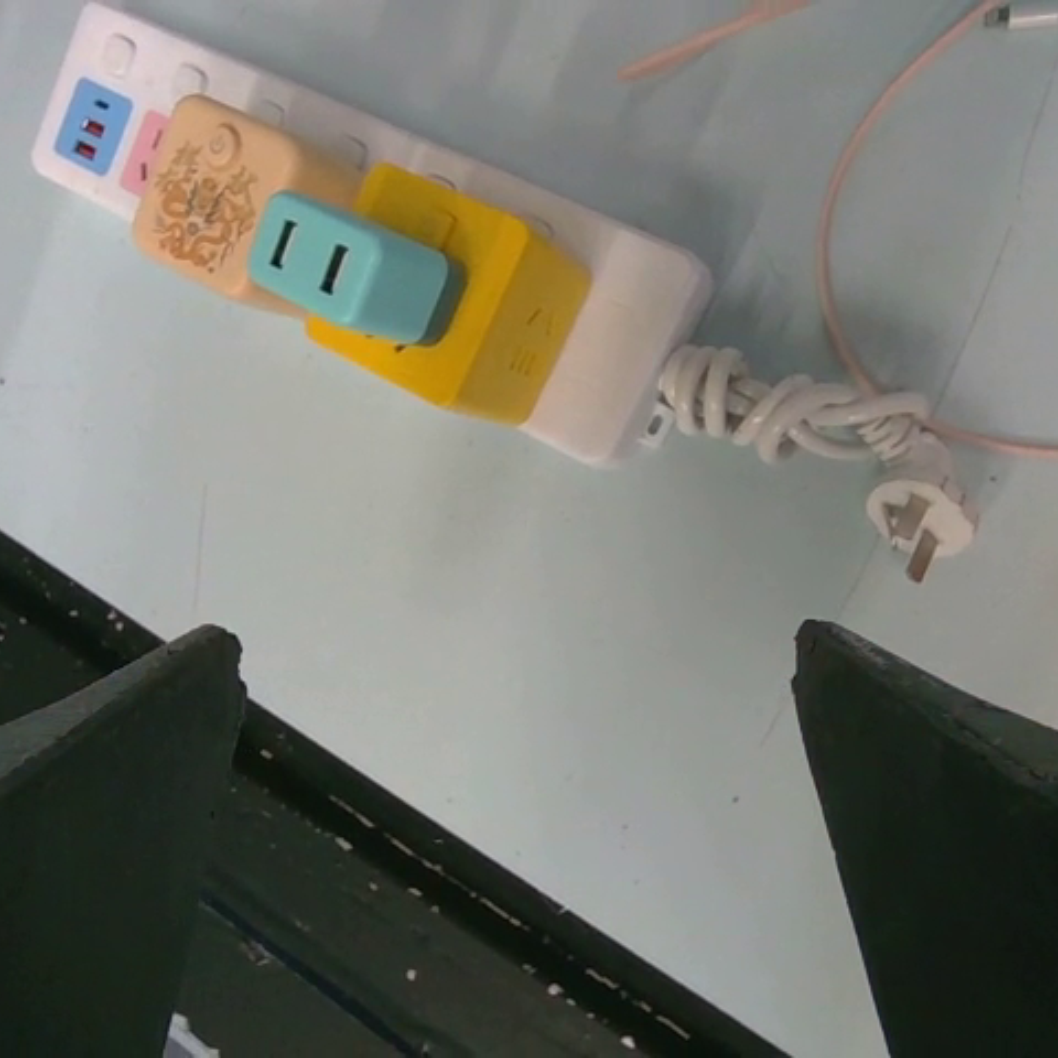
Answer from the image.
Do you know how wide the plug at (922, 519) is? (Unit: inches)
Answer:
1.0 inches
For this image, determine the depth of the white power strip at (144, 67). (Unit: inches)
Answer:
15.5 inches
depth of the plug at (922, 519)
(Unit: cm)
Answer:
29.3 centimetres
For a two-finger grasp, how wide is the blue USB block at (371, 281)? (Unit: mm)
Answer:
27 millimetres
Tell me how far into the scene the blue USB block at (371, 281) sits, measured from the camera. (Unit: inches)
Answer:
9.3 inches
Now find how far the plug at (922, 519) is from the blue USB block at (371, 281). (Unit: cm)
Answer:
18.1 centimetres
